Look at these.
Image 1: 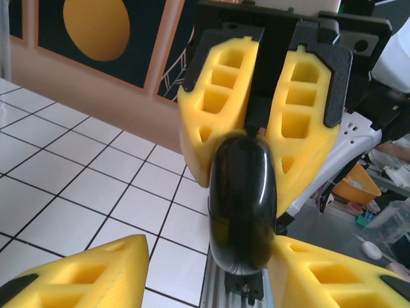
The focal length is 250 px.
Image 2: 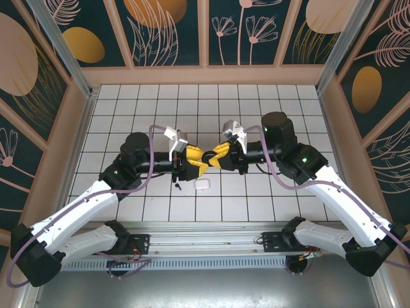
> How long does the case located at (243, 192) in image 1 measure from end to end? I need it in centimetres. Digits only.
4.6
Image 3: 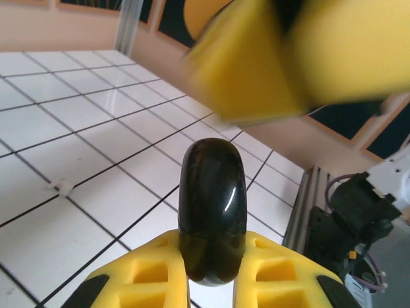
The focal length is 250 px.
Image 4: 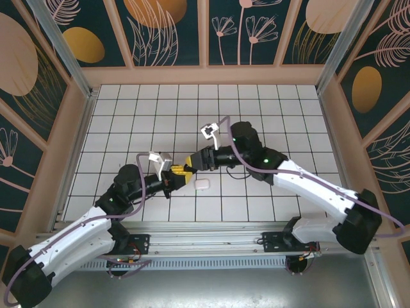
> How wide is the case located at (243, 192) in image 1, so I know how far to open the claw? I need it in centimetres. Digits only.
2.0
